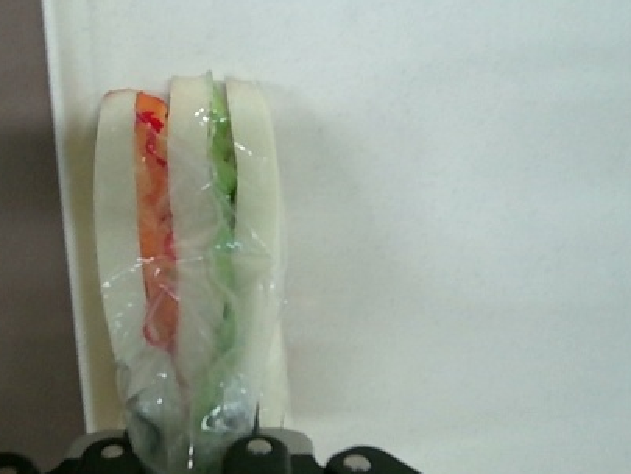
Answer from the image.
**Question:** Work out how far the spot at pixel [460, 393] is from the sandwich near [190, 275]. Measure in cm.
**Answer:** 13.2 centimeters

**Question:** Please report the distance between the lens and the spot at pixel [379, 145]. Measure in cm.
**Answer:** 20.0 centimeters

**Question:** From the camera, how far is the sandwich near [190, 275]? Measure in cm.
**Answer:** 13.5 centimeters

**Question:** Answer this for the image: the spot at pixel [198, 281] closer to the camera than the spot at pixel [78, 314]?
**Answer:** yes

**Question:** Verify: the spot at pixel [460, 393] has smaller depth from the camera than the spot at pixel [239, 421].
**Answer:** no

